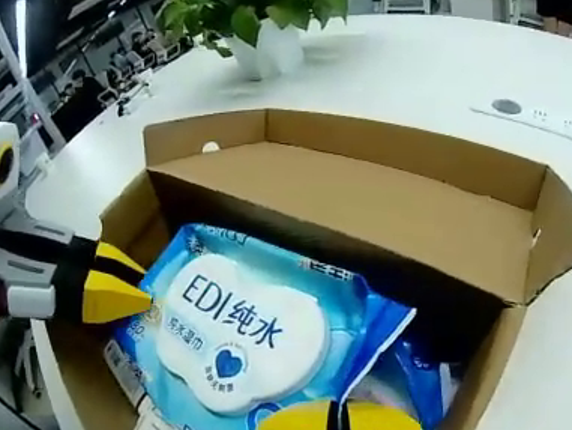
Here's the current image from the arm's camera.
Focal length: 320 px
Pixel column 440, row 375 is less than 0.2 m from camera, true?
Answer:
Yes.
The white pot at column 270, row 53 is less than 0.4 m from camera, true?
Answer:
No.
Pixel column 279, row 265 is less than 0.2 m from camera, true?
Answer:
Yes.
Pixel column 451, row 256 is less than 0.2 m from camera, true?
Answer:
Yes.
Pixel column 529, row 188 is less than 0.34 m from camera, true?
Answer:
Yes.
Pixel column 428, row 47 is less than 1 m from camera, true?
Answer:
Yes.
